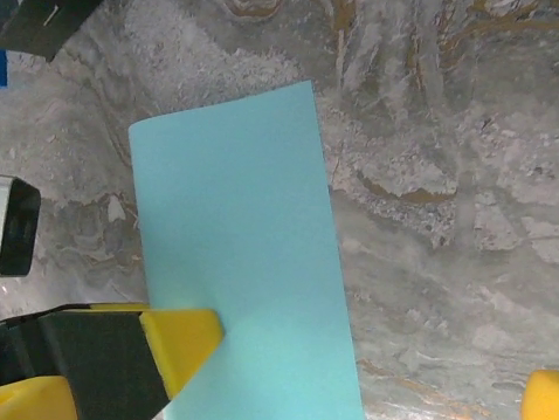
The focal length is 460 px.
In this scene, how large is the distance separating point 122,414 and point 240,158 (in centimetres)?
11.8

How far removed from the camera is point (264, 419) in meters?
0.20

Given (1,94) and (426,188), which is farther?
(1,94)

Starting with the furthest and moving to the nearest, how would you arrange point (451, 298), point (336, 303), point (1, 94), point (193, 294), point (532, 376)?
1. point (1, 94)
2. point (193, 294)
3. point (336, 303)
4. point (451, 298)
5. point (532, 376)

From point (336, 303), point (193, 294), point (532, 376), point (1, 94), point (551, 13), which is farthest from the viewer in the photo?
point (1, 94)

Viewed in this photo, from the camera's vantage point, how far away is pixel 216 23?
0.756 feet

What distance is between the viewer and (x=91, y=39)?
312 mm

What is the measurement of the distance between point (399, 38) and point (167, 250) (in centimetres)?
15.1

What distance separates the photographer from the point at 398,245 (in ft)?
0.56

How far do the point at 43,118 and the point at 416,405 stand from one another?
34.5 centimetres

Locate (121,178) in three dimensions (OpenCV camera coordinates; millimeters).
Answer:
(-102, -20, 299)

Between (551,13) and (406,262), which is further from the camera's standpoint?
(406,262)

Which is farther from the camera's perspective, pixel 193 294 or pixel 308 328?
pixel 193 294

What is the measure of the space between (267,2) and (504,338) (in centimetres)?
16.9

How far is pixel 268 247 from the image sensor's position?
0.672 feet

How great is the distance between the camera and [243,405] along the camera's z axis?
8.15 inches

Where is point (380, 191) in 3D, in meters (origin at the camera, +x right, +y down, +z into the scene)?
(0.039, -0.007, 0.176)

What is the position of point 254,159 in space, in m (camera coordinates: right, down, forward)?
(-0.011, -0.023, 0.212)

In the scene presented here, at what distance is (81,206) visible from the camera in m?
0.34

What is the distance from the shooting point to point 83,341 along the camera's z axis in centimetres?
16.7

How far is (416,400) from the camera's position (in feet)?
0.56

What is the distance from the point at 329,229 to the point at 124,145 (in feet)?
0.54

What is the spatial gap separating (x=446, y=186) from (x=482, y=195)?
0.01 metres
